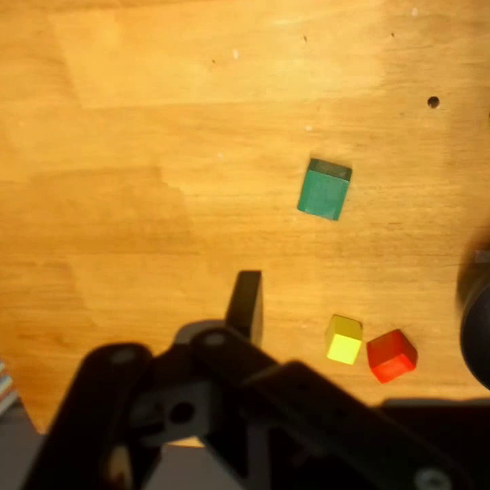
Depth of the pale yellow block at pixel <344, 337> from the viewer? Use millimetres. Approximately 493 millimetres
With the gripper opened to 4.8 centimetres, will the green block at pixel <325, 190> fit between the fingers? Yes
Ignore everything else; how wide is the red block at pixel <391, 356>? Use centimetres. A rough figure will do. Approximately 5 centimetres
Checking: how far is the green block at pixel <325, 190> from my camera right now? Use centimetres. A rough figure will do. Approximately 41 centimetres
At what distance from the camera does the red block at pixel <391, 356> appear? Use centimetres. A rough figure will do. Approximately 49 centimetres
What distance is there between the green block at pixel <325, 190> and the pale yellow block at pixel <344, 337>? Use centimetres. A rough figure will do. Approximately 16 centimetres
